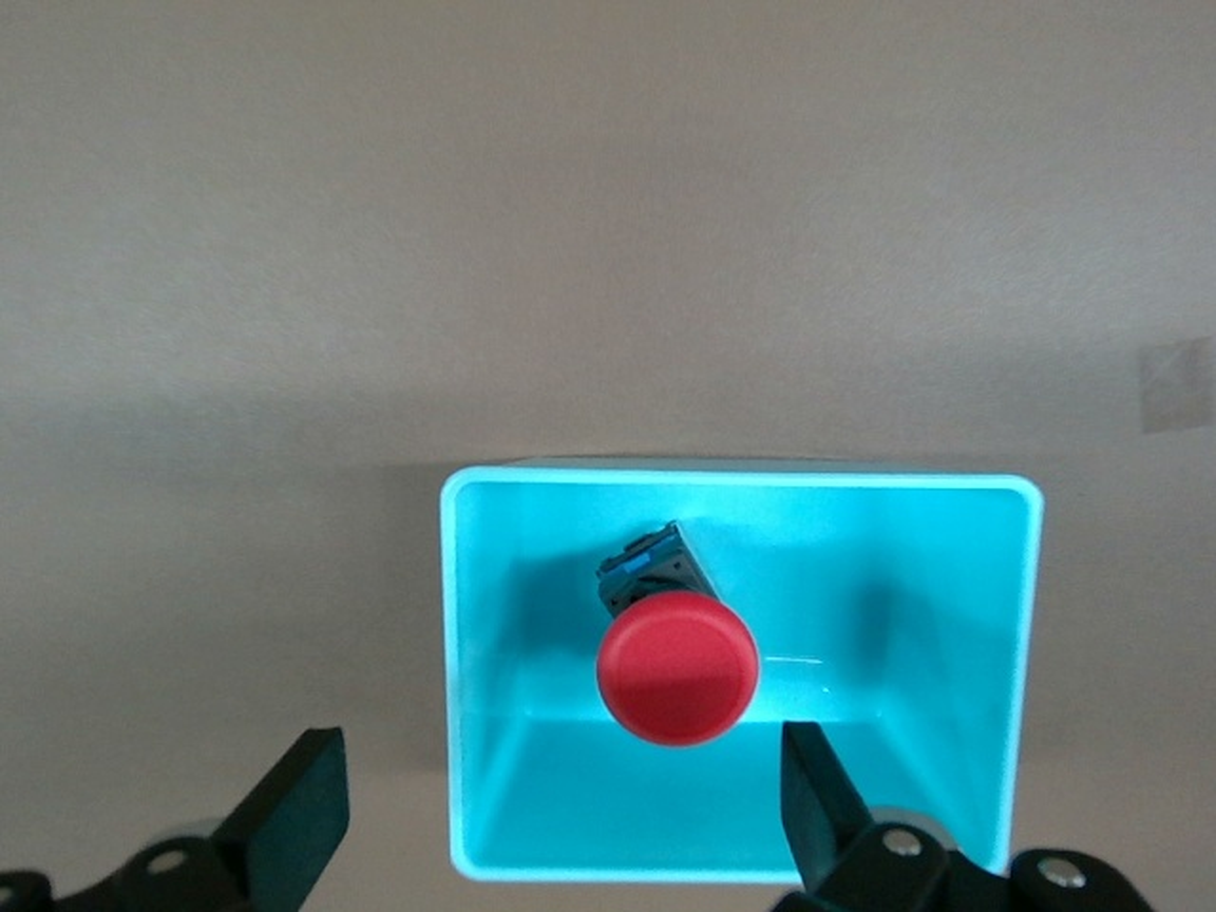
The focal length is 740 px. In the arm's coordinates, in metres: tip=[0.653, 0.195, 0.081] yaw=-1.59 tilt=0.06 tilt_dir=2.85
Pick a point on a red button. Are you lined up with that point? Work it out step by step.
Red button: pixel (679, 665)
Spot straight below the gripper: (588, 608)
Offset right in the picture ≈ 0.025 m
Offset up in the picture ≈ 0.014 m (measured in the arm's xy plane; from this camera angle, the point appears below the landing spot)
Picture right, in the arm's axes = (cos(yaw), sin(yaw)) = (cos(-1.59), sin(-1.59)) = (-0.019, -1.000)
Picture up, in the arm's axes = (-sin(yaw), cos(yaw)) = (1.000, -0.019)
Move = offset right × picture right + offset up × picture up = 0.025 × (-0.019, -1.000) + 0.014 × (1.000, -0.019) = (0.014, -0.025) m
Goal = tip + move = (0.653, 0.195) + (0.014, -0.025) = (0.667, 0.170) m
Length of the move = √(0.014² + (-0.025)²) = 0.029 m
Lined up (within 0.02 m)? 0.029 ≥ 0.02, so no
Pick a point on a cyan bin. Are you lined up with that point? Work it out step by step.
Cyan bin: pixel (741, 498)
Spot straight below the gripper: (588, 608)
Offset right in the picture ≈ 0.051 m
Offset up in the picture ≈ 0.037 m
Picture right, in the arm's axes = (cos(yaw), sin(yaw)) = (cos(-1.59), sin(-1.59)) = (-0.019, -1.000)
Picture up, in the arm's axes = (-sin(yaw), cos(yaw)) = (1.000, -0.019)
Move = offset right × picture right + offset up × picture up = 0.051 × (-0.019, -1.000) + 0.037 × (1.000, -0.019) = (0.036, -0.052) m
Goal = tip + move = (0.653, 0.195) + (0.036, -0.052) = (0.689, 0.143) m
Length of the move = √(0.036² + (-0.052)²) = 0.063 m
Lined up (within 0.02 m)? 0.063 ≥ 0.02, so no
